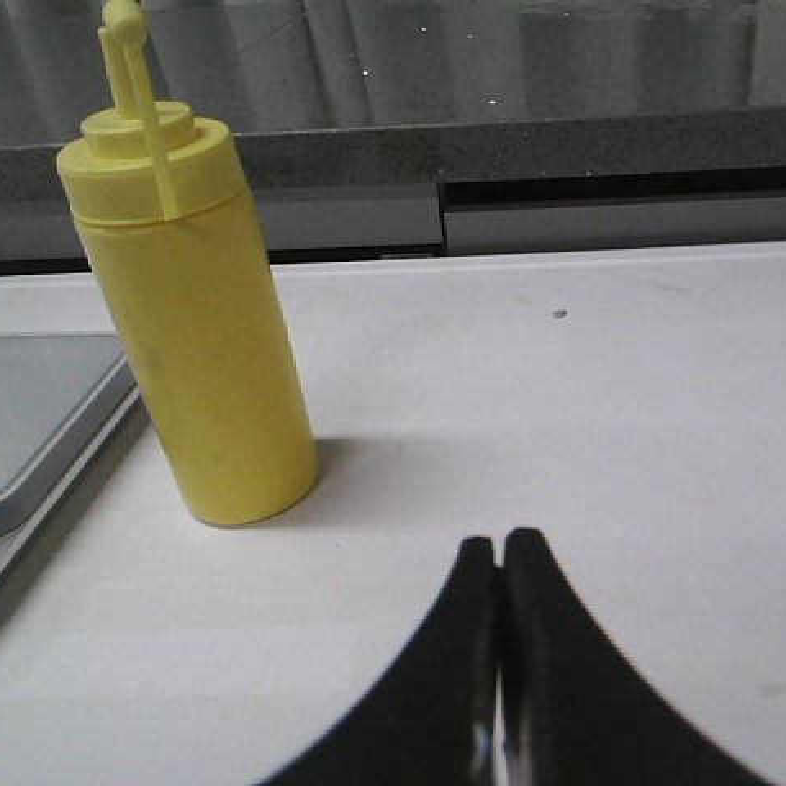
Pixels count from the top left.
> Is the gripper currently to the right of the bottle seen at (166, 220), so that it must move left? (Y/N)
Y
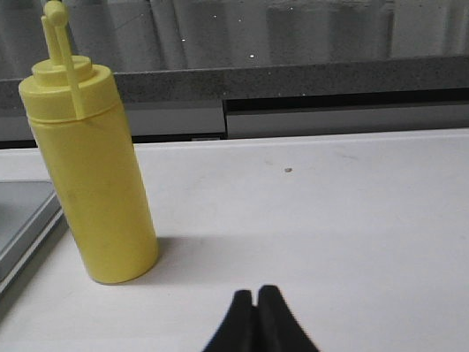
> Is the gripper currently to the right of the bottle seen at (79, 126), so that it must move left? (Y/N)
Y
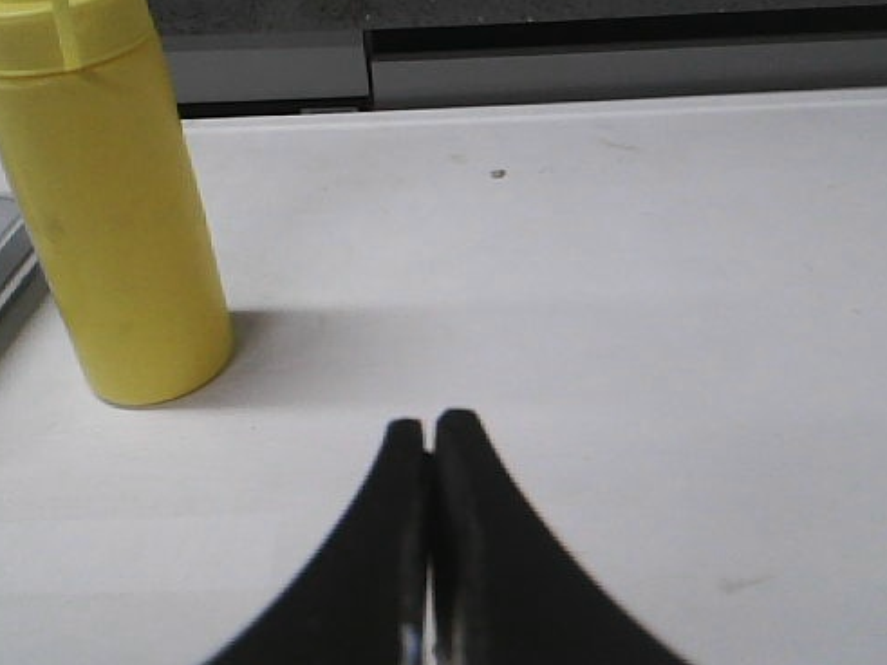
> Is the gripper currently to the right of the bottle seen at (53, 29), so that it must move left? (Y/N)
Y
